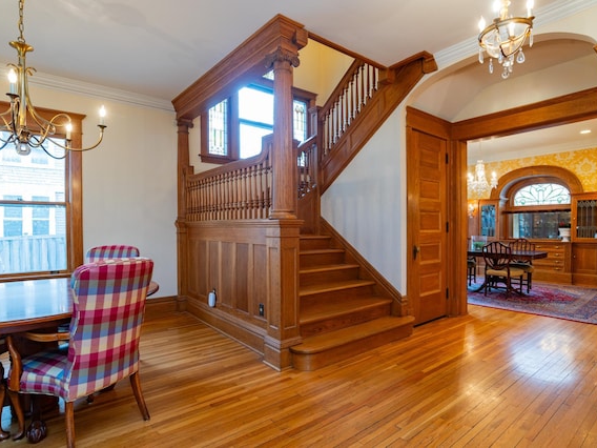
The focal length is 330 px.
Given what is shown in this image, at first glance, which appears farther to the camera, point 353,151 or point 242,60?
point 353,151

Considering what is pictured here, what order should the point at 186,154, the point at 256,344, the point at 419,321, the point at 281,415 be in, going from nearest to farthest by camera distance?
1. the point at 281,415
2. the point at 256,344
3. the point at 419,321
4. the point at 186,154

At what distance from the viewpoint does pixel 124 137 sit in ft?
14.8

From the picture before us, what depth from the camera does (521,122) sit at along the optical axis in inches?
152

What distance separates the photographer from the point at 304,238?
4.40m

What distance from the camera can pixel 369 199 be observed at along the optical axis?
13.7 ft

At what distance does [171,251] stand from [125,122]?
1856 mm

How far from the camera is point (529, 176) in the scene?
808cm

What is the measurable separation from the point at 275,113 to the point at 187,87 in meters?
1.92

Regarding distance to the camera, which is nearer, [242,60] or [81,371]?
[81,371]

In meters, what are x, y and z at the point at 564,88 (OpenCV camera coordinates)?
(2.87, -1.45, 3.54)

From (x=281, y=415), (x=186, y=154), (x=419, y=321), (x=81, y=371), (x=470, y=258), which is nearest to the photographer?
(x=81, y=371)

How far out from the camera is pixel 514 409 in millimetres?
2252

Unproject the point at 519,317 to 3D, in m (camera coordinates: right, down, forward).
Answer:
(3.04, 1.28, 4.53)

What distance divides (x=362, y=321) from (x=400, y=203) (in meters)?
1.39

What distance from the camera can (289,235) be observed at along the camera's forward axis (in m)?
2.98

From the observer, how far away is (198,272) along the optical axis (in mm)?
4590

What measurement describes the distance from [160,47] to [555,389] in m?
4.56

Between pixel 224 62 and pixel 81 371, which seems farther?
pixel 224 62

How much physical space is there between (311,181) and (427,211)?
1.70 metres

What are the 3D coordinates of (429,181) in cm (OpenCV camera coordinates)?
(167, -54, 422)

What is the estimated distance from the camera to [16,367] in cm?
190

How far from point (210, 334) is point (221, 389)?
4.34ft
